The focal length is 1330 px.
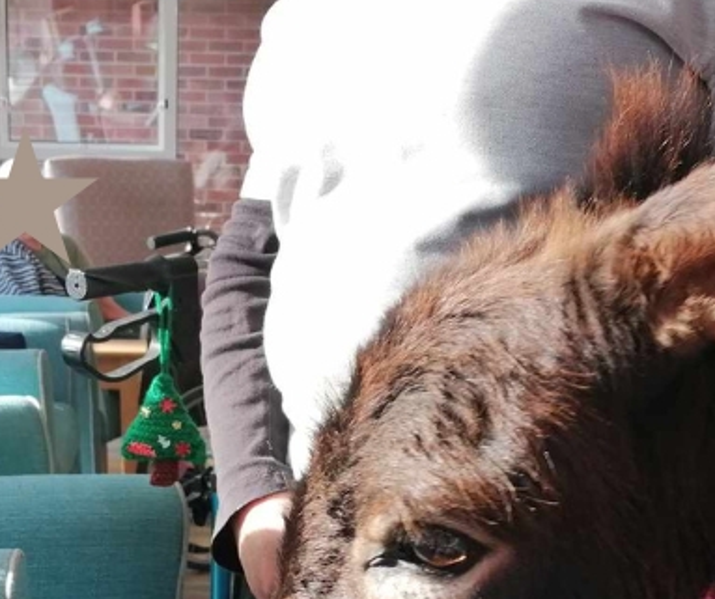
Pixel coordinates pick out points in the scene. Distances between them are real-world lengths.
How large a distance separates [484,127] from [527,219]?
0.16m

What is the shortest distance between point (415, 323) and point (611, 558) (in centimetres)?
22

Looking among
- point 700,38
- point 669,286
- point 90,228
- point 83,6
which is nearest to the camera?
point 669,286

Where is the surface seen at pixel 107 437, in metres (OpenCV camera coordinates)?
(-0.80, 0.44, 4.18)

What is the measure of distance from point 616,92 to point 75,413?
3281 mm

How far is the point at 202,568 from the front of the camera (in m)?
4.28

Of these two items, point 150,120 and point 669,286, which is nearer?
point 669,286

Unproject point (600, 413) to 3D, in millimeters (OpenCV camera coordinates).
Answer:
(145, 70, 816)

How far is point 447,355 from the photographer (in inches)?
34.4

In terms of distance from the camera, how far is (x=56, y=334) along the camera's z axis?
4.28 m

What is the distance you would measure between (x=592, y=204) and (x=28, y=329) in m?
3.44

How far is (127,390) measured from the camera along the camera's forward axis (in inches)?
170

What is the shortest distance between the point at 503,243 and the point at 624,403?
175 mm

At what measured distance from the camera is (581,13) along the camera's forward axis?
43.6 inches

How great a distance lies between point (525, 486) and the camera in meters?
0.80

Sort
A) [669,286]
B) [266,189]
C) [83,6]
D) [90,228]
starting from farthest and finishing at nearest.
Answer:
[83,6] > [90,228] > [266,189] > [669,286]

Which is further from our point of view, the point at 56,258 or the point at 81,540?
the point at 56,258

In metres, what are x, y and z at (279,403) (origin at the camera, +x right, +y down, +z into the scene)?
(-0.08, 0.11, 1.35)

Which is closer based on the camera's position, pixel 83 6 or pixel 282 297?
pixel 282 297

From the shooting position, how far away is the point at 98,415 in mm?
3894

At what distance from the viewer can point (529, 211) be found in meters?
0.97

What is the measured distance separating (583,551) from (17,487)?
4.28 ft

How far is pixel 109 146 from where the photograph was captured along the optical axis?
9285mm
